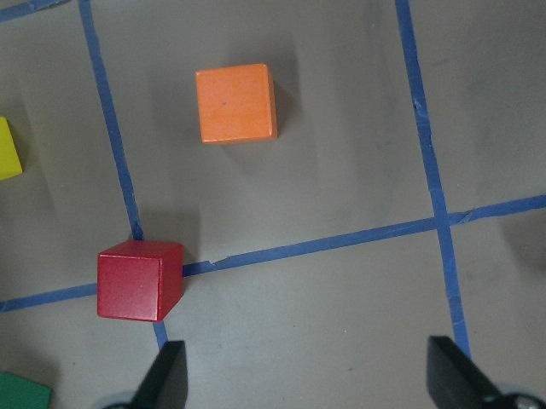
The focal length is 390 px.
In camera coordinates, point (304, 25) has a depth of 304 millimetres.
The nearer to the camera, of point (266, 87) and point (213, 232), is point (266, 87).
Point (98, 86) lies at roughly 323 millimetres from the camera.
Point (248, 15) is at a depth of 307 millimetres.
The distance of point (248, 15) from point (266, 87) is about 81 millimetres.
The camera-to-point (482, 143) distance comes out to 303 millimetres.
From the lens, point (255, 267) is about 329 millimetres away.
